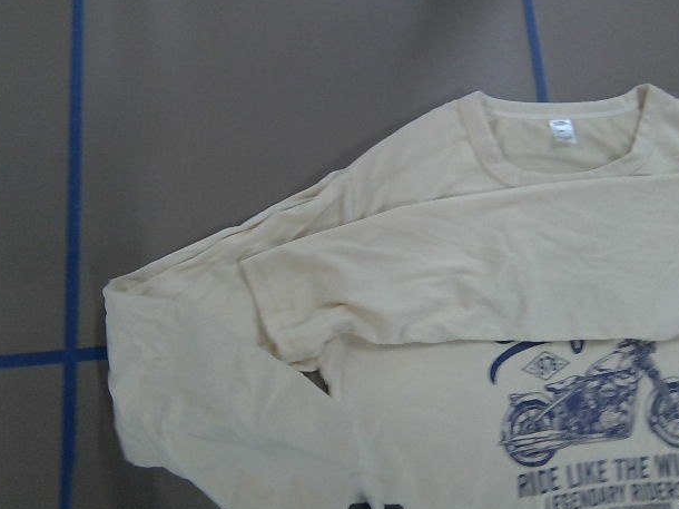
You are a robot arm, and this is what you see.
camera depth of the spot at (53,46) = 428 millimeters
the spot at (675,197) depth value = 453 millimeters
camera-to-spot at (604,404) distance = 411 millimeters
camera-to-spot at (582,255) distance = 436 millimeters
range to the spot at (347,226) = 421 millimeters
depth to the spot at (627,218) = 446 millimeters
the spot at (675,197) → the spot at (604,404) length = 194 millimeters
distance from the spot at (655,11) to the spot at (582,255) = 254 millimeters
